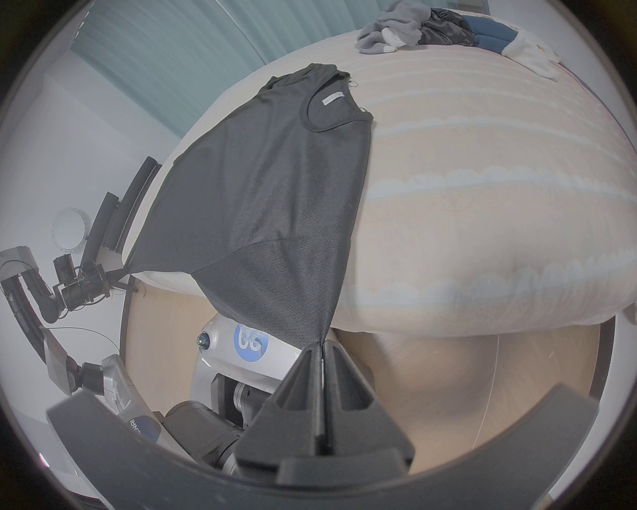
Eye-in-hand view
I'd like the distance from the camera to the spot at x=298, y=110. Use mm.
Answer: 209 mm.
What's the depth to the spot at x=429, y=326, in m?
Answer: 0.103 m.
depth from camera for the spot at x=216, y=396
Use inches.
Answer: 12.6 in.
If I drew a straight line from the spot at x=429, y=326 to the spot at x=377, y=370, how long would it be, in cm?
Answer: 43.9 cm.
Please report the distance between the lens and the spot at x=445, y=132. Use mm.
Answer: 113 mm.
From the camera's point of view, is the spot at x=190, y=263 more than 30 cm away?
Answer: No.
